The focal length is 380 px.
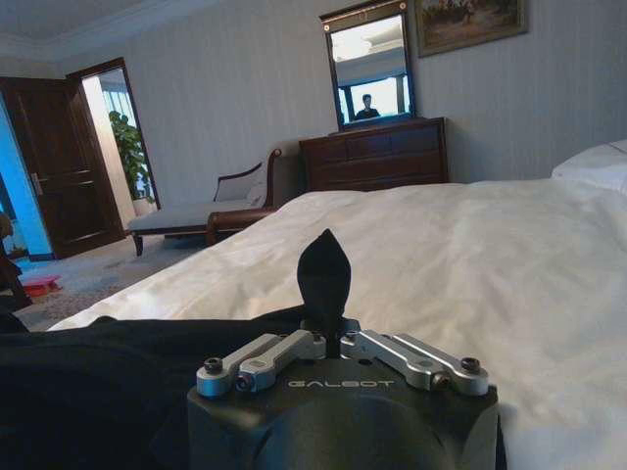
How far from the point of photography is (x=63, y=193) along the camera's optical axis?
436.8cm

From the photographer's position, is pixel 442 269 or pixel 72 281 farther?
pixel 72 281

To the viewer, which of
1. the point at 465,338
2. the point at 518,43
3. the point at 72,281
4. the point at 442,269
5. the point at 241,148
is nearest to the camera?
the point at 465,338

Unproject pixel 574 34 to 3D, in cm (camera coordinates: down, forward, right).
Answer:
(-146.4, 273.8, 190.7)

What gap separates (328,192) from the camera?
163.0 cm

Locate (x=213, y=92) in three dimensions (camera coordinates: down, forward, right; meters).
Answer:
(-1.489, 3.906, -0.982)

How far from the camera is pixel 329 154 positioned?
3132mm

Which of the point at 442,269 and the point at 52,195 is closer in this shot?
the point at 442,269

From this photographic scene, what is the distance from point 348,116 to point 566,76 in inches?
66.12

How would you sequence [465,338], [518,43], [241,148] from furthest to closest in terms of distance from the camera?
[241,148] → [518,43] → [465,338]

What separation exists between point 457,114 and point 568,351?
3.131 metres

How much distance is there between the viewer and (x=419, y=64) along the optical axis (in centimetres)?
314.6

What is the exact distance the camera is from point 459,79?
3074 mm

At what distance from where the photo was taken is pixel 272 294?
0.647 meters

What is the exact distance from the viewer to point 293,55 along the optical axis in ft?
11.468

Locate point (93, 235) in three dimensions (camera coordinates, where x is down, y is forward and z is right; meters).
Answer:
(-0.031, 4.633, -2.619)

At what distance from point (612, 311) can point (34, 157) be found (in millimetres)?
5063

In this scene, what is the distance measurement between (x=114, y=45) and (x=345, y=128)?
9.194ft

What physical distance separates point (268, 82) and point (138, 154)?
8.605ft

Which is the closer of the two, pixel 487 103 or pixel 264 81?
pixel 487 103

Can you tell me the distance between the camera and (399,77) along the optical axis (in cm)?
320.3

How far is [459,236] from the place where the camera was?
0.770 meters

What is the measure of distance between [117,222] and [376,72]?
3.683 meters
